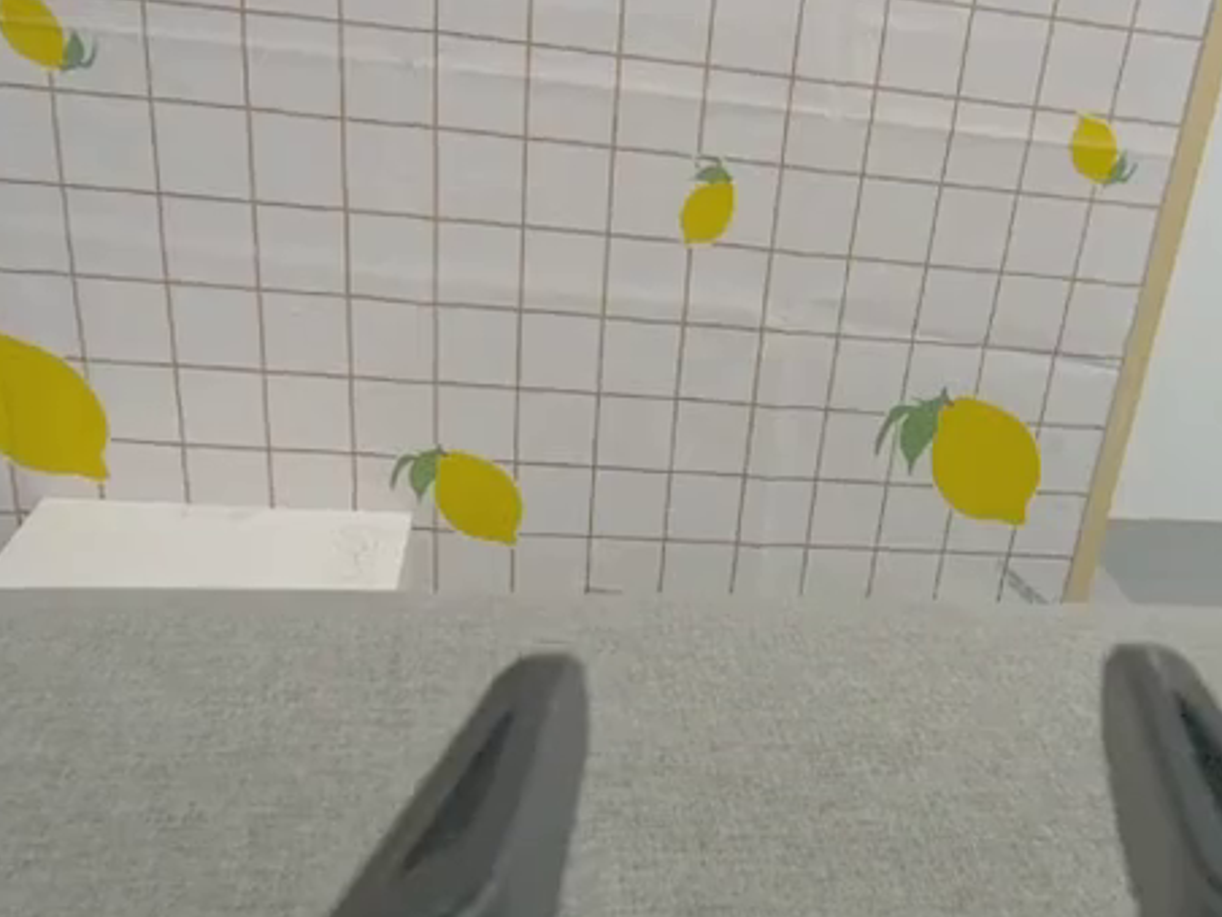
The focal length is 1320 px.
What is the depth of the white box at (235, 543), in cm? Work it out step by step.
Real size ≈ 23.2 cm
Edge pixels: (6, 543), (409, 543)
Apparent size = 409 − 6 = 403 px
Depth = focal length × real size / apparent size = 1320 × 23.2 / 403 = 76.0 cm
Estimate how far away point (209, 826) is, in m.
0.250
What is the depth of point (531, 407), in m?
0.835
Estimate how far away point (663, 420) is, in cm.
85.3
